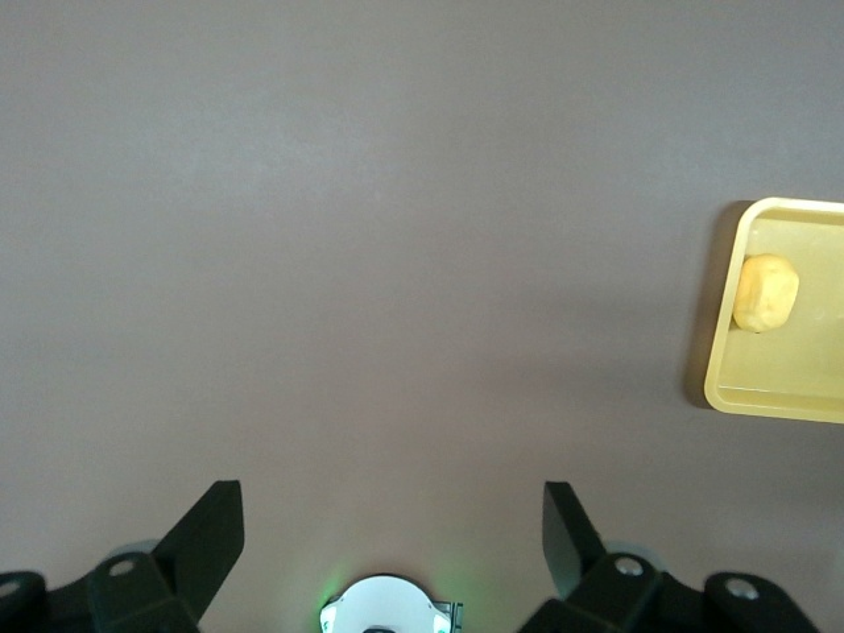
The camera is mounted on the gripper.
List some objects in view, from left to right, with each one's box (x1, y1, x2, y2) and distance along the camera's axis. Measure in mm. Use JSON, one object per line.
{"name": "yellow plastic tray", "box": [704, 198, 844, 423], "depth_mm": 627}
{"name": "yellow potato", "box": [733, 255, 799, 332], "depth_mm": 574}

